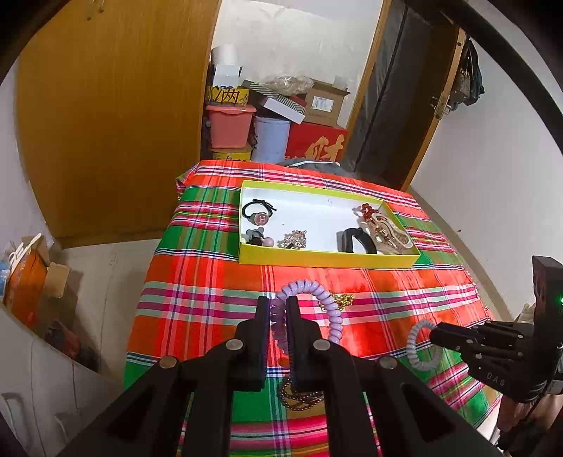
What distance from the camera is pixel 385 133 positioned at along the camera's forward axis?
65.62 inches

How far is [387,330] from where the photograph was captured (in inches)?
8.95

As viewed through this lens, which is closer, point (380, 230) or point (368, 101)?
point (380, 230)

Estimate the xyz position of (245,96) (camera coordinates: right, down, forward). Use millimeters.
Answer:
(-150, -667, 795)

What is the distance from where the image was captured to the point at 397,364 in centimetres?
6.2

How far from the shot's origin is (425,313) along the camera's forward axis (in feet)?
0.834

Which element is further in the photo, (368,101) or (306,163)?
(368,101)

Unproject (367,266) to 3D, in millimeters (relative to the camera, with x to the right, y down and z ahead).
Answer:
(127, 30, 293)

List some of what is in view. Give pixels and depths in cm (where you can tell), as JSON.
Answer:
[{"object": "yellow tray", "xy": [327, 260], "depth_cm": 26.9}, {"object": "blue bucket", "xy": [271, 139], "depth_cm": 98.8}, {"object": "wooden door", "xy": [116, 123], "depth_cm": 46.3}, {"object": "lilac spiral hair tie", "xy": [318, 294]}, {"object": "pink bin", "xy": [231, 125], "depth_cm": 82.8}]

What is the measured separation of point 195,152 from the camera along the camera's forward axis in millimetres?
667

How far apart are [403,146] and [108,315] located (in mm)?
2462

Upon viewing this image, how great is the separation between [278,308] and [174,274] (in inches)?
6.11

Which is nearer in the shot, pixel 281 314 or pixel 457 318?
pixel 281 314

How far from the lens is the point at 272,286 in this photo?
0.245 metres

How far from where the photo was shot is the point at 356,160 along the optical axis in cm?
184.6

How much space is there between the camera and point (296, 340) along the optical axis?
0.281ft

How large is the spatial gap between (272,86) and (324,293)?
3.356 ft

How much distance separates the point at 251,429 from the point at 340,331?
11.7 centimetres
